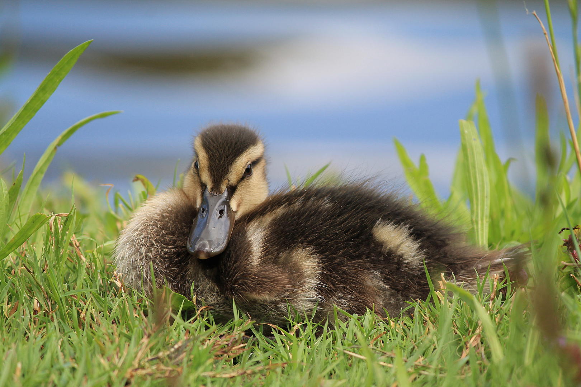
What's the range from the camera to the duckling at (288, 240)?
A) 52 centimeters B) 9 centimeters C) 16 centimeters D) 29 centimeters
D)

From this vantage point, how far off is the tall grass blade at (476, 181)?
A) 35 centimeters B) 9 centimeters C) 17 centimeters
A)

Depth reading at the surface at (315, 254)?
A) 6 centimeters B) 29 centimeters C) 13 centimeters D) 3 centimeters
B)

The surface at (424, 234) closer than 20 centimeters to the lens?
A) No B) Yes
A)

